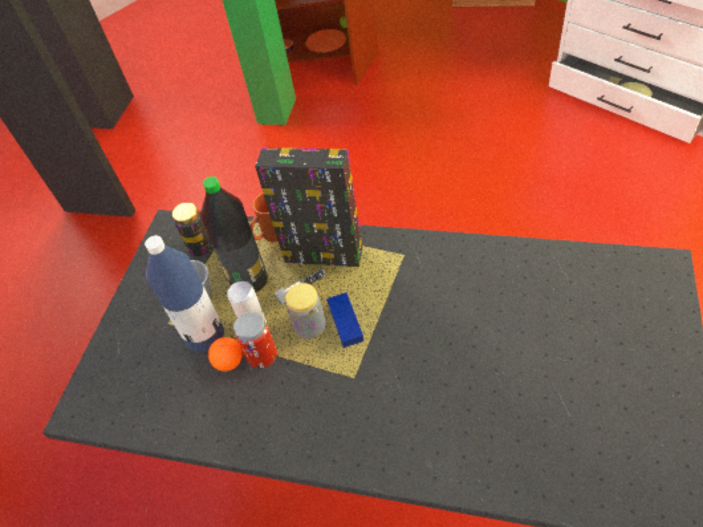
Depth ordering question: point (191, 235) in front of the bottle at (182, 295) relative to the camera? Nope.
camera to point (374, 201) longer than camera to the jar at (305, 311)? Yep.
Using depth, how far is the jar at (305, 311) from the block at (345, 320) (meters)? 0.11
